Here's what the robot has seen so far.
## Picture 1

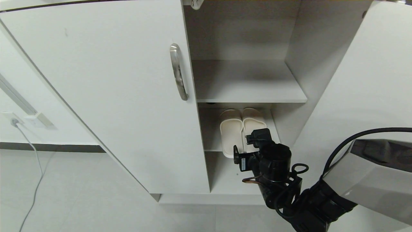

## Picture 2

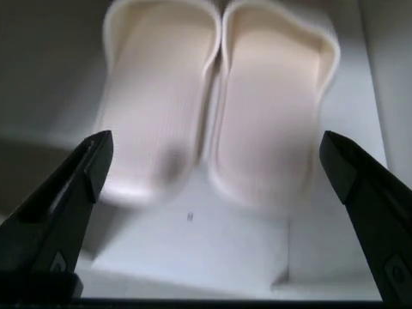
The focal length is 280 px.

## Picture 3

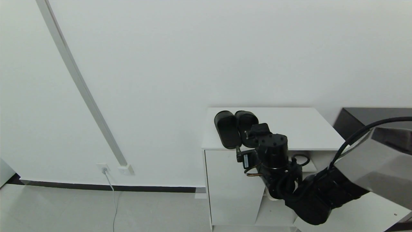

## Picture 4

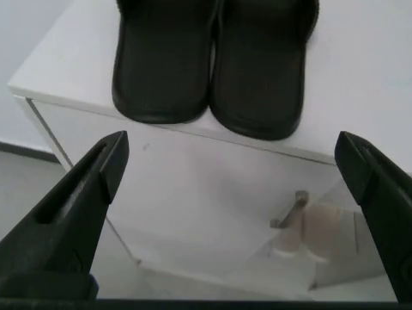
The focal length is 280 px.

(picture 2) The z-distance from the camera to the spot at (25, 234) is 6.9 cm.
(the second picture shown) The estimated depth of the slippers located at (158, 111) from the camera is 17.8 cm.
